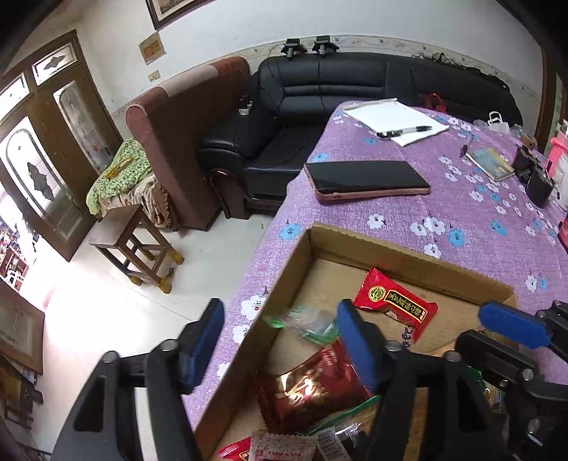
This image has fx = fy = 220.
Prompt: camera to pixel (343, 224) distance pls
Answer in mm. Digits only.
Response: 217

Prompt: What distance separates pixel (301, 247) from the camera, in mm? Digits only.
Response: 168

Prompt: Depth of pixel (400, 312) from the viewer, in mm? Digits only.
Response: 136

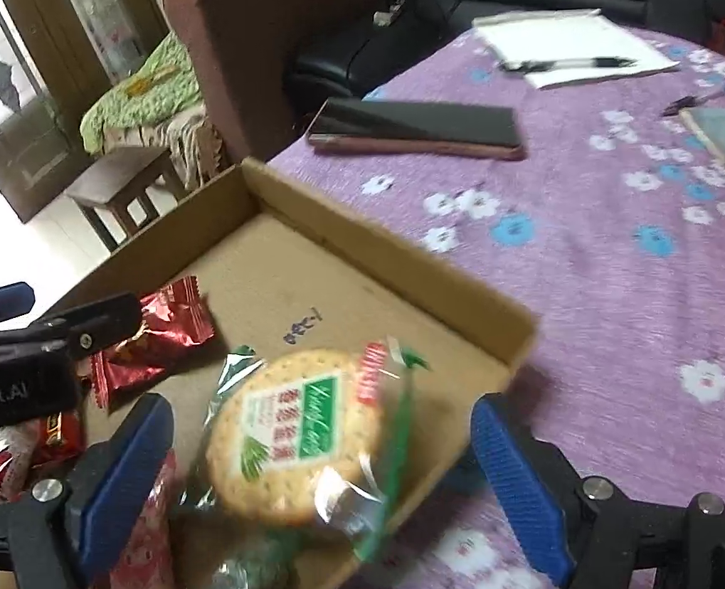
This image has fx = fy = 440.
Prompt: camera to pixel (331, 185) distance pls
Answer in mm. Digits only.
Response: 293

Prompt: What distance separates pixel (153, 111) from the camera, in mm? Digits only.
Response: 1486

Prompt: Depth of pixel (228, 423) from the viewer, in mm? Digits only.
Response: 161

